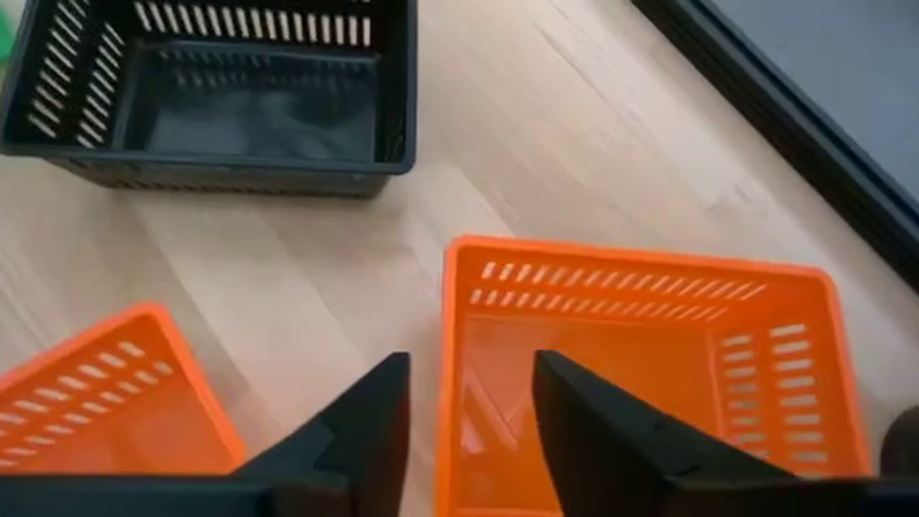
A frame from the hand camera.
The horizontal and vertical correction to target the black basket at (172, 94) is 12.9 centimetres left and 5.6 centimetres up.
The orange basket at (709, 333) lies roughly 17.3 centimetres from the fingertips.
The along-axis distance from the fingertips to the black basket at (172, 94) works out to 16.2 centimetres.
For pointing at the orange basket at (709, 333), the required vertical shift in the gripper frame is down.
